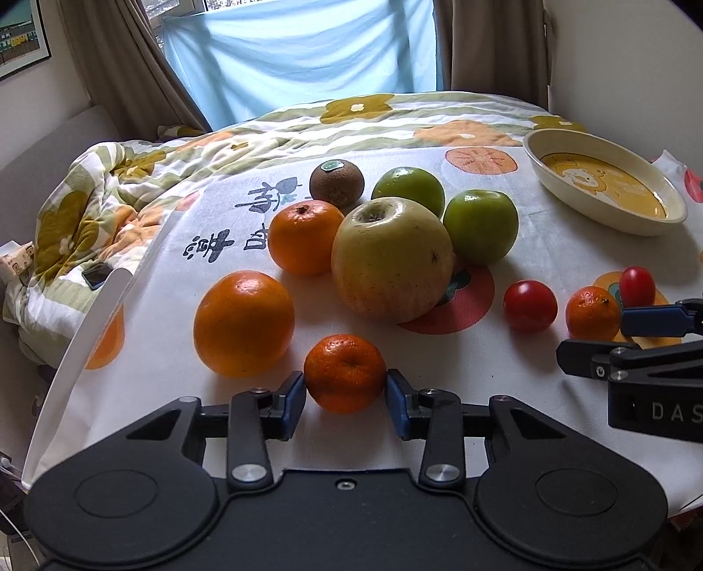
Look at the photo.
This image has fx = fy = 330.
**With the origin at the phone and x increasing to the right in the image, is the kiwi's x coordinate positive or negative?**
Positive

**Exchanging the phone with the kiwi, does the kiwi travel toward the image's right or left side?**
Left

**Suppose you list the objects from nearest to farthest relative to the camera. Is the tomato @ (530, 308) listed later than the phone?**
No

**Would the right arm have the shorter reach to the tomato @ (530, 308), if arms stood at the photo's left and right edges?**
Yes

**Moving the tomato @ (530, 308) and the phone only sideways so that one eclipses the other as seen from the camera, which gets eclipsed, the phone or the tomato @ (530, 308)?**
The phone

